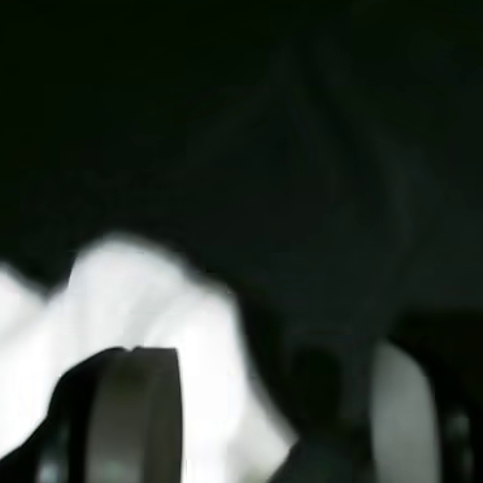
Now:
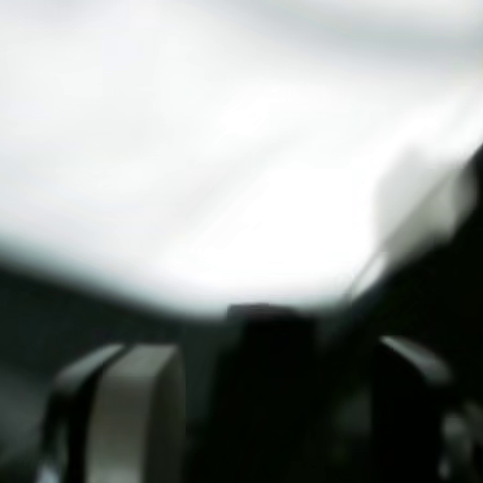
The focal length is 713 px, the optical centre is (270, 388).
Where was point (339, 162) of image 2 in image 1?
out of view
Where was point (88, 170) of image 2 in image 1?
out of view
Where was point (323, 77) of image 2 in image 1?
out of view
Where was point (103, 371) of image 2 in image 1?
on the gripper
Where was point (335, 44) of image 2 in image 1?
out of view
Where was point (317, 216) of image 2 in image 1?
out of view
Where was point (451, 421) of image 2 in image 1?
on the gripper
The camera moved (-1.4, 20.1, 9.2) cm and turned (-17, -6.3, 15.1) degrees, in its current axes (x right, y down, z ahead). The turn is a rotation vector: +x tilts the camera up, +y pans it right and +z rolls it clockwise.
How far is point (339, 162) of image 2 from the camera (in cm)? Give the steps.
Match in image 1: out of view, so can't triangulate
Depth by eye ≈ 17.6 cm
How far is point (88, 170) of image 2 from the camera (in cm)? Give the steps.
Match in image 1: out of view, so can't triangulate
Depth by eye ≈ 18.4 cm
